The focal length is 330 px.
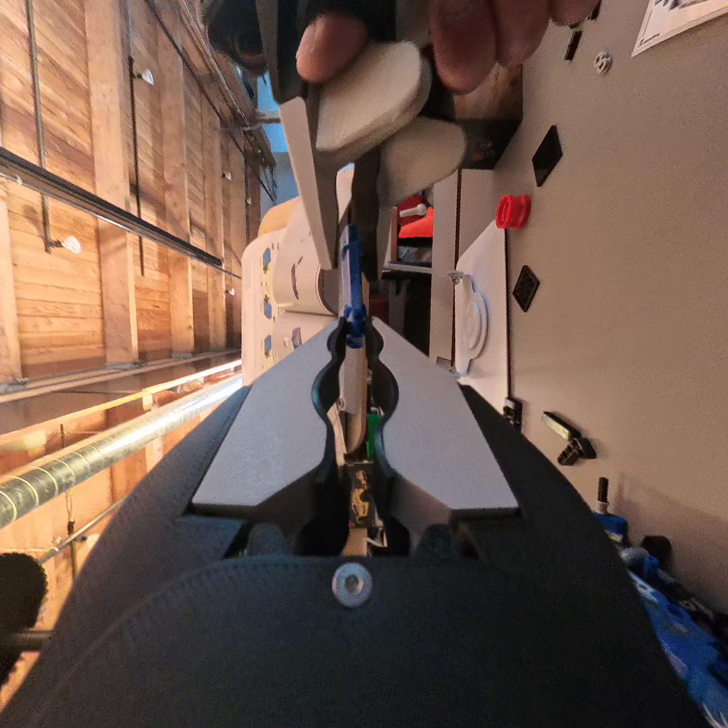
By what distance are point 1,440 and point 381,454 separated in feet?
6.542

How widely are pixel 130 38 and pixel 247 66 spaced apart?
17.532 ft

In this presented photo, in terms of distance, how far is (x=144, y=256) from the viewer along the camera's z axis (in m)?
3.950

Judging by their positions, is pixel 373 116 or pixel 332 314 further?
pixel 332 314

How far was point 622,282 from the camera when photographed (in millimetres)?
205

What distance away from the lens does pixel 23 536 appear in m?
2.171

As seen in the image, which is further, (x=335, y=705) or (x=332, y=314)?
(x=332, y=314)

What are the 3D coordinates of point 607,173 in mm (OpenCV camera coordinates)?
(158, -124, 215)

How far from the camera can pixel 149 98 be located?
393.0 centimetres

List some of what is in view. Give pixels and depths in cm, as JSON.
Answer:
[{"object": "blue curved lego panel", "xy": [352, 274], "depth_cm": 15.3}]

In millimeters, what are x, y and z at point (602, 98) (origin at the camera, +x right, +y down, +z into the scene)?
(159, -178, 219)

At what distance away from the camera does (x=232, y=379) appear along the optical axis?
4.846 metres

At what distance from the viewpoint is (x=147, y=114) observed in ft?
12.770

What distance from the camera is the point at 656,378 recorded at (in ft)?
0.602

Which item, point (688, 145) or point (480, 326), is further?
point (480, 326)

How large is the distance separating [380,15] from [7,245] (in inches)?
124.82

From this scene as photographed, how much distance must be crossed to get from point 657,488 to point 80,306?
4049mm

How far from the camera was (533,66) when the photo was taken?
301 millimetres
